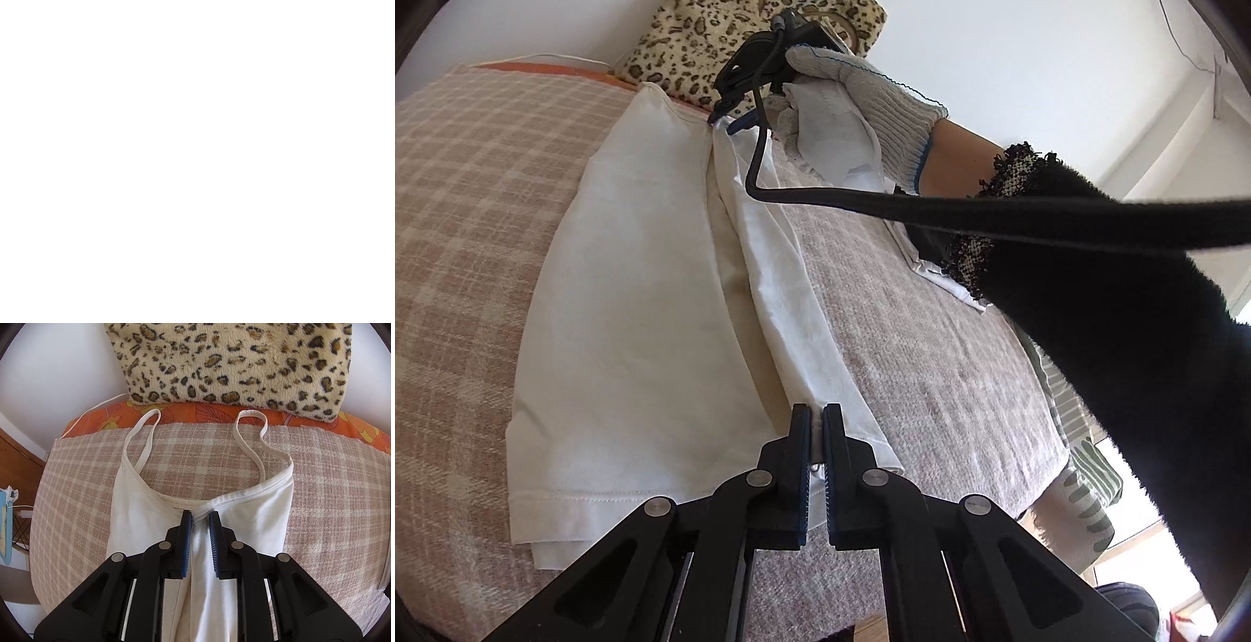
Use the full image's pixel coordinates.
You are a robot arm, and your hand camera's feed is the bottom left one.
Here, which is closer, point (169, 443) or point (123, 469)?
point (123, 469)

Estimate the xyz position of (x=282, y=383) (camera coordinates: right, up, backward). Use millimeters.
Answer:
(109, 123, -140)

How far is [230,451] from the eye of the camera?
0.568 ft

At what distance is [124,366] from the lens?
0.604 feet

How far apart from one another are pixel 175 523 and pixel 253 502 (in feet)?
0.246

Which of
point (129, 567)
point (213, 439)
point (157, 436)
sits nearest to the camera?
point (129, 567)

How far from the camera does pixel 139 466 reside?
7.63 inches

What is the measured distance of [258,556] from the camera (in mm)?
68

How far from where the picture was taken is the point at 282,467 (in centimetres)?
15.1

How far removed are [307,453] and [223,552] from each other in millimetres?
158

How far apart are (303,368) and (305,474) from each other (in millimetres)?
131

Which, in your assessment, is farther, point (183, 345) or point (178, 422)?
point (178, 422)

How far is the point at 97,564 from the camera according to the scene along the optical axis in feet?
0.519

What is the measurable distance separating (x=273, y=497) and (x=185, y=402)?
0.644 ft

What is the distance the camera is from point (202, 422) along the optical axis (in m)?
0.204

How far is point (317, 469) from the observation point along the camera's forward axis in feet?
0.459

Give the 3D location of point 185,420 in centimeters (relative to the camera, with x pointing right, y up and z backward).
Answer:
(-1.6, 9.1, -21.3)
